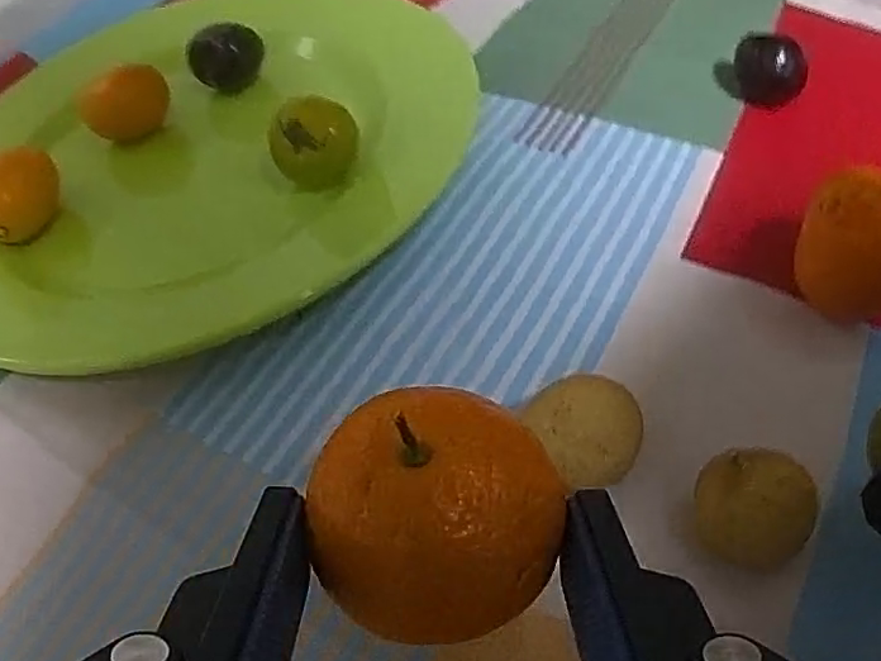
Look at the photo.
**Question:** From this vantage point, how far off is the lime-green plate at (179, 243), in centimeters?
**Answer:** 24.2 centimeters

**Question:** To pick up the large orange at (432, 505), how wide is it across, in centimeters?
**Answer:** 3.9 centimeters

